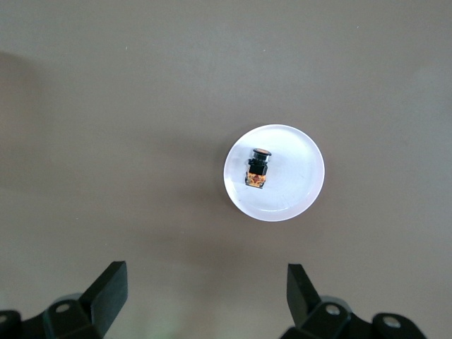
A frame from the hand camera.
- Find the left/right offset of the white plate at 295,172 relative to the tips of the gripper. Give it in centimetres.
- Just about 14.2 centimetres right.
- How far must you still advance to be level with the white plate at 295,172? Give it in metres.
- Looks like 0.354 metres.
